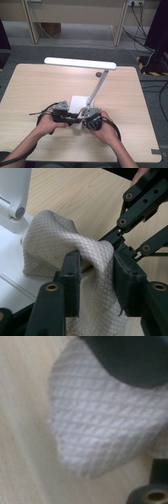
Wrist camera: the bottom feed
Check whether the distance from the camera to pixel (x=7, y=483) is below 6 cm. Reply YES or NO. NO
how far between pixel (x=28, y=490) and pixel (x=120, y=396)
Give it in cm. 7.0 cm
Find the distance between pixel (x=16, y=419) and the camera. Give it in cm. 15.8 cm
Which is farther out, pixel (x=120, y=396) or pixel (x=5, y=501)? pixel (x=5, y=501)
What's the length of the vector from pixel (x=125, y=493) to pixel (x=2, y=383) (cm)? 7.1 cm
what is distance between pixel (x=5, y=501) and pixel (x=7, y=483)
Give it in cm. 0.7 cm
